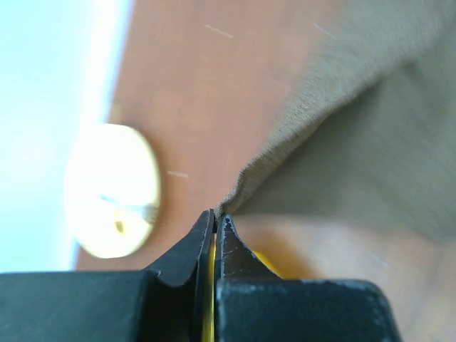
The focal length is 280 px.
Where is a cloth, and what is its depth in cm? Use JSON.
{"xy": [360, 149], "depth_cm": 24.5}
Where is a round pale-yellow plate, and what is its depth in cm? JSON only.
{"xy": [111, 194], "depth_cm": 44.0}
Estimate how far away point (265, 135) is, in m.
0.308
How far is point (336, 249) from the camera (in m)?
0.263
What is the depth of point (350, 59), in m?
0.256
